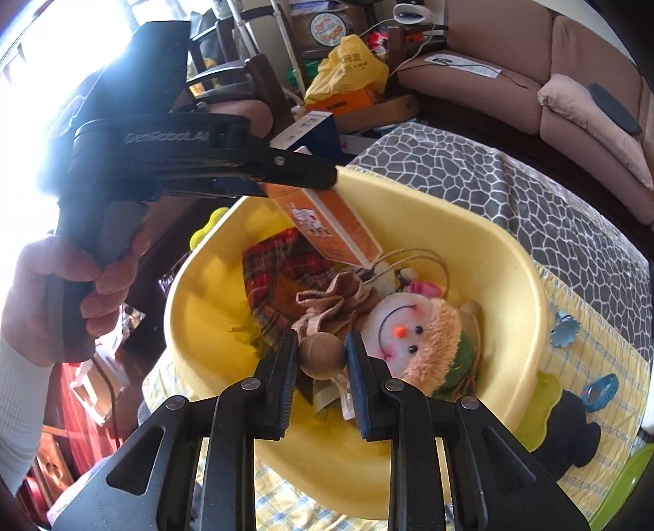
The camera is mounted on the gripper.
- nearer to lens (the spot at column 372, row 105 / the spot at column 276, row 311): the spot at column 276, row 311
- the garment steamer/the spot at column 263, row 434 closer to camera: not in view
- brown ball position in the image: column 321, row 353
